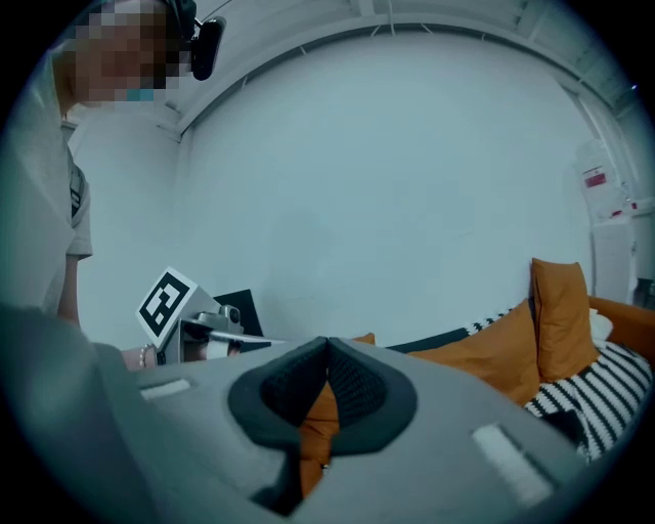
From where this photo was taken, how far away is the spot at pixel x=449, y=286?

51.1cm

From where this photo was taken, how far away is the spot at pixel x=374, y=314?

59.6cm

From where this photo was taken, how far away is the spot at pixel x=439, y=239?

52.1cm

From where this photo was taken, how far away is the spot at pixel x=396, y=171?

55.6cm

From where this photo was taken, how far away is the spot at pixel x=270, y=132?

72.6cm

